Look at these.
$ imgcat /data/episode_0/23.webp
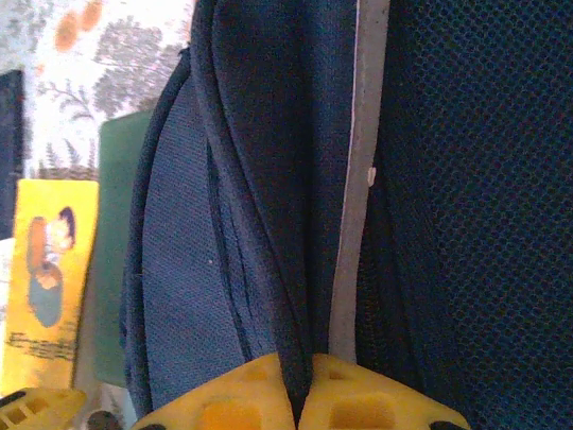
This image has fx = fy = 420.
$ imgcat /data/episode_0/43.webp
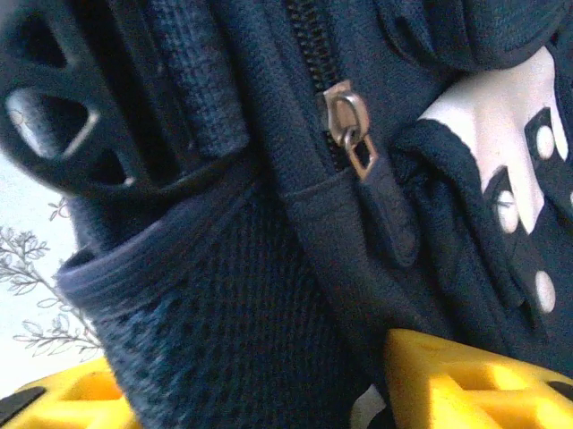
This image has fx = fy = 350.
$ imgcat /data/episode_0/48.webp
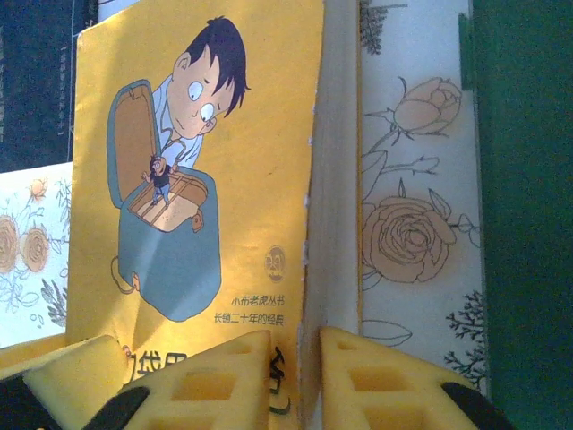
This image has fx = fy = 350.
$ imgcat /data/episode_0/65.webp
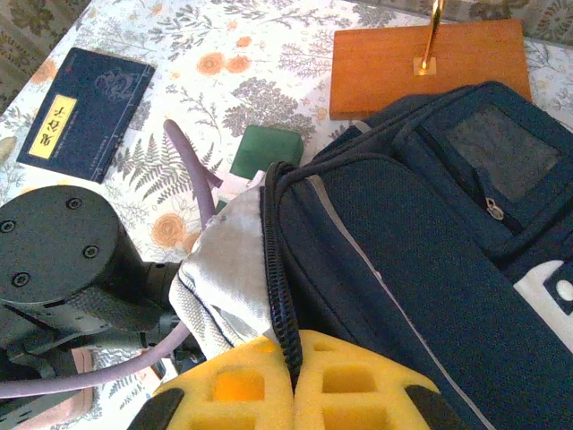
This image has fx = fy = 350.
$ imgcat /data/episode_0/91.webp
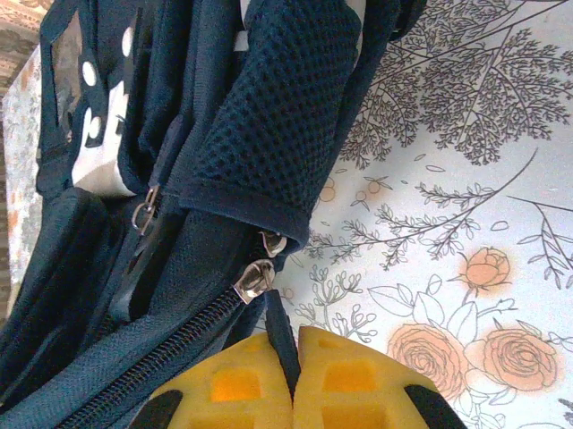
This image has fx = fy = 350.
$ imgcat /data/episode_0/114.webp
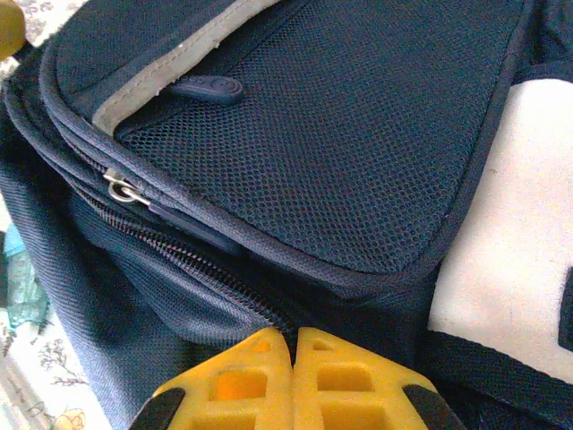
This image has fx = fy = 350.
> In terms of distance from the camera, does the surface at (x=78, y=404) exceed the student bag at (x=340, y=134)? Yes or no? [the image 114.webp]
yes
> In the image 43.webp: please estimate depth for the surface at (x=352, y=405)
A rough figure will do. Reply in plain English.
Around 90 mm.
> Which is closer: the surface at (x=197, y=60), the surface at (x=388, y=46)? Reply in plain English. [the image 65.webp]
Should be the surface at (x=388, y=46).
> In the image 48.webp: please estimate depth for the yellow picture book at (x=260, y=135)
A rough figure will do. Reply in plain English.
Roughly 109 mm.
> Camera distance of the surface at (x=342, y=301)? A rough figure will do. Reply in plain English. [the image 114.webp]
Maybe 95 mm.
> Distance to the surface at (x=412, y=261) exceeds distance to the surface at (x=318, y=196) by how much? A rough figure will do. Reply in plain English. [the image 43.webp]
The surface at (x=412, y=261) sits 23 mm further back.
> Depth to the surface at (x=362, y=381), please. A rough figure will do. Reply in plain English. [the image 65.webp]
71 mm or so.
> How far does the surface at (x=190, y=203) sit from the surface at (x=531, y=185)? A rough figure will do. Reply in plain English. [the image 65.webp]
My estimate is 347 mm.
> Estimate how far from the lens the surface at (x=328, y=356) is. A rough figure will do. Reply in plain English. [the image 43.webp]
82 mm or so.
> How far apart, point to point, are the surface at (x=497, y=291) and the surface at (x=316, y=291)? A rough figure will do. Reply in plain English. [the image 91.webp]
About 97 mm, straight-line.
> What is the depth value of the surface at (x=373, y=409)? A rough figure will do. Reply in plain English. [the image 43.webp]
The surface at (x=373, y=409) sits about 93 mm away.
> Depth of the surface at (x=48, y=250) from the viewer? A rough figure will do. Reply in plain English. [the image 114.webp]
Estimated at 112 mm.
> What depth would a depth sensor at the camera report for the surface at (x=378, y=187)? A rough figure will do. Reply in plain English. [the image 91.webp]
It's roughly 187 mm from the lens.
